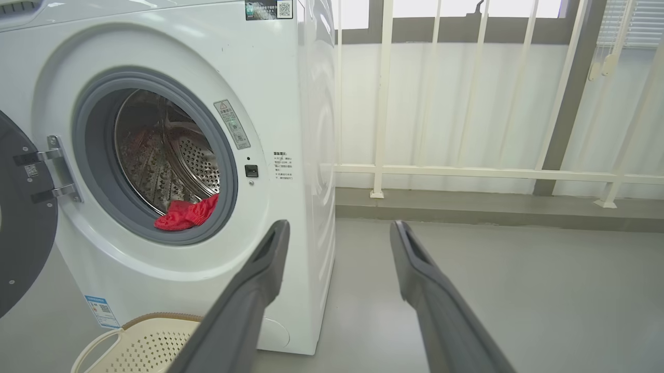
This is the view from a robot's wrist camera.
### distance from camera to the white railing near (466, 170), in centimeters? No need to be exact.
About 120 cm

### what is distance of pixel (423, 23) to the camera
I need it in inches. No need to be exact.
About 42 in

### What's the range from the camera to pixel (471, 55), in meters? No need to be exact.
About 1.08 m

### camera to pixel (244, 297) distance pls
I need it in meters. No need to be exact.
About 0.07 m

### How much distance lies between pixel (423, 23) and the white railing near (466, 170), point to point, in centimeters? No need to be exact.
About 69 cm

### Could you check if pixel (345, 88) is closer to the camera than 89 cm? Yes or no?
No

